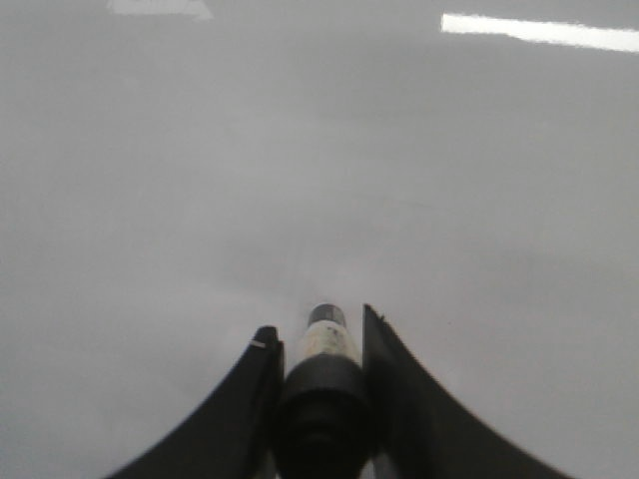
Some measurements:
Relative to the camera, the surface at column 135, row 104 sits at a depth of 22.4 cm.
The camera's distance to the surface at column 415, row 233 comes out to 20.4 cm.
Comparing how far the surface at column 56, row 304 and the surface at column 362, row 461 are from the camera, the nearer is the surface at column 362, row 461.
